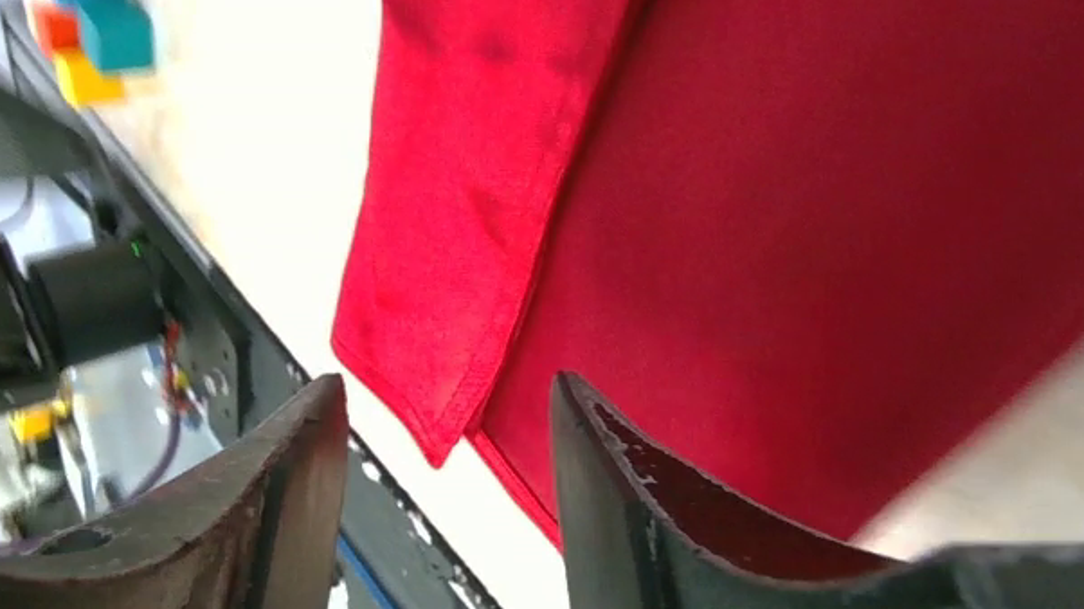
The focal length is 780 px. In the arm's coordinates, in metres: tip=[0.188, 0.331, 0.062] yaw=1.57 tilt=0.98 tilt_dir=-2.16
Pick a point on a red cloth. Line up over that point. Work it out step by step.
Red cloth: pixel (843, 65)
Where the gripper would land: (611, 321)
Offset right in the picture ≈ 0.043 m
Offset up in the picture ≈ 0.061 m
Picture right, in the arm's axes = (cos(yaw), sin(yaw)) = (cos(1.57), sin(1.57)) = (0.001, 1.000)
Picture up, in the arm's axes = (-sin(yaw), cos(yaw)) = (-1.000, 0.001)
Move = offset right * picture right + offset up * picture up = 0.043 * (0.001, 1.000) + 0.061 * (-1.000, 0.001) = (-0.061, 0.043) m
New position = tip + move = (0.188, 0.331) + (-0.061, 0.043) = (0.127, 0.374) m
Length of the move = sqrt((-0.061)^2 + 0.043^2) = 0.075 m
Already lined up (within 0.02 m)? 0.075 >= 0.02, so no
